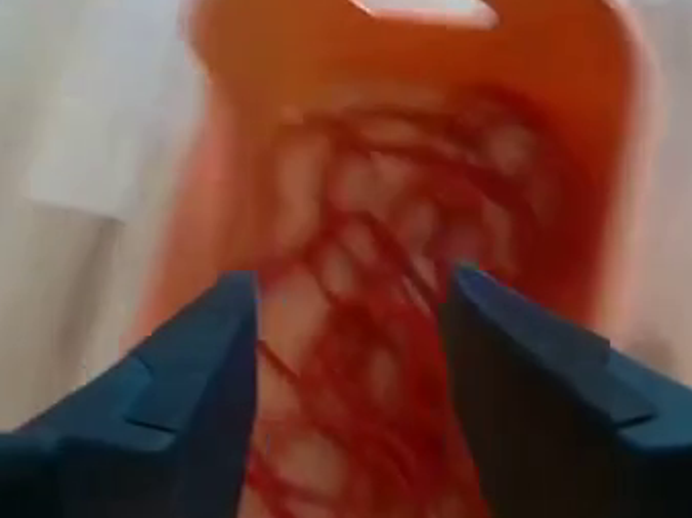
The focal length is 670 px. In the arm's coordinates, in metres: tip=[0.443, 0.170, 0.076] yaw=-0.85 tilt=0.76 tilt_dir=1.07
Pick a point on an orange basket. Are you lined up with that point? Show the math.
Orange basket: pixel (480, 111)
Where the gripper would land, going straight down: (423, 341)
Offset right in the image ≈ 0.020 m
Offset up in the image ≈ 0.062 m
Image right, in the arm's axes = (cos(yaw), sin(yaw)) = (cos(-0.85), sin(-0.85)) = (0.660, -0.751)
Image up, in the arm's axes = (-sin(yaw), cos(yaw)) = (0.751, 0.660)
Move = offset right * image right + offset up * image up = 0.020 * (0.660, -0.751) + 0.062 * (0.751, 0.660) = (0.060, 0.026) m
Goal = tip + move = (0.443, 0.170) + (0.060, 0.026) = (0.503, 0.196) m
Distance to move = sqrt(0.060^2 + 0.026^2) = 0.065 m
Lined up (within 0.02 m)? 0.065 >= 0.02, so no
